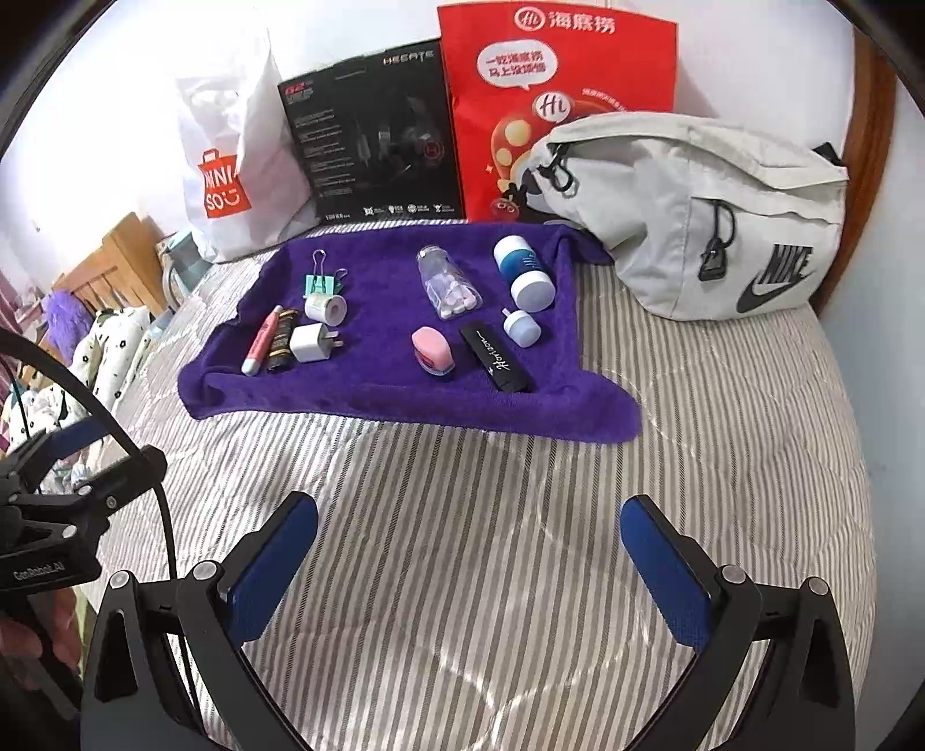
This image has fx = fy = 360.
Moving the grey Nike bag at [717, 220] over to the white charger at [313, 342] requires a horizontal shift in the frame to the left.
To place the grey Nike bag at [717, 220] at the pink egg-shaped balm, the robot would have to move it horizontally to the left in the image.
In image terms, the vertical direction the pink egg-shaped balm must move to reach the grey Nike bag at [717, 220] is up.
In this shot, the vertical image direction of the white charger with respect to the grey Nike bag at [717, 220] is down.
